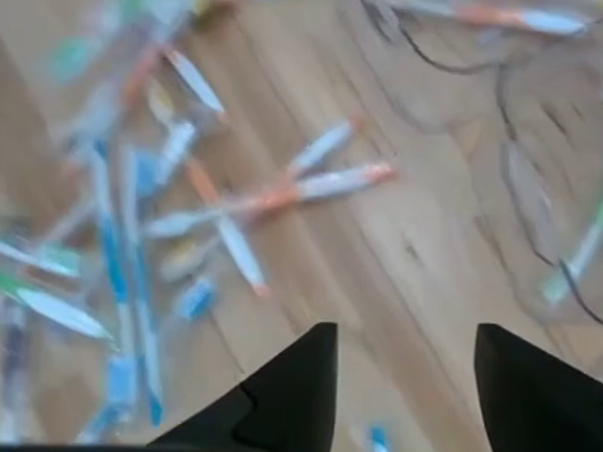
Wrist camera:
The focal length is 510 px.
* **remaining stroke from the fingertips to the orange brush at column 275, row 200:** 10.1 in.
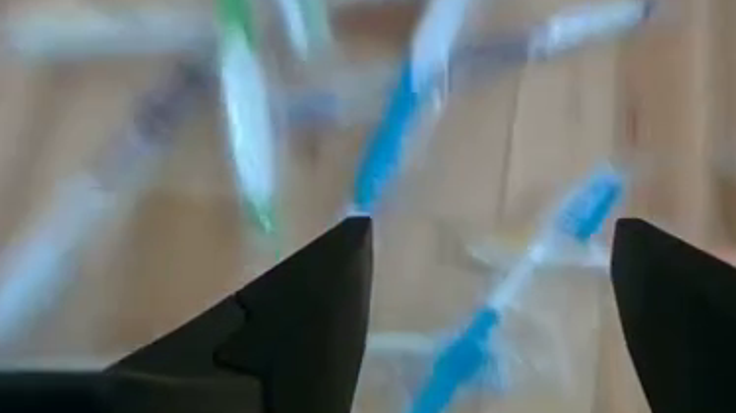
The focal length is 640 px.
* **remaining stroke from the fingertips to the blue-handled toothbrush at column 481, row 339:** 3.9 in.
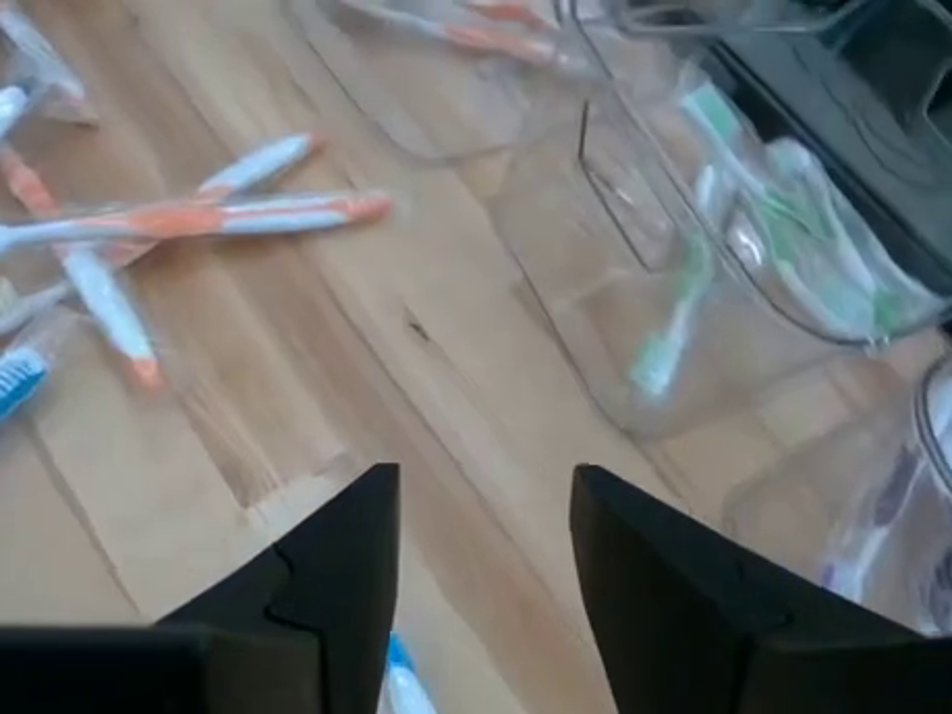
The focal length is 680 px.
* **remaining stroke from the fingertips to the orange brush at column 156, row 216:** 6.6 in.
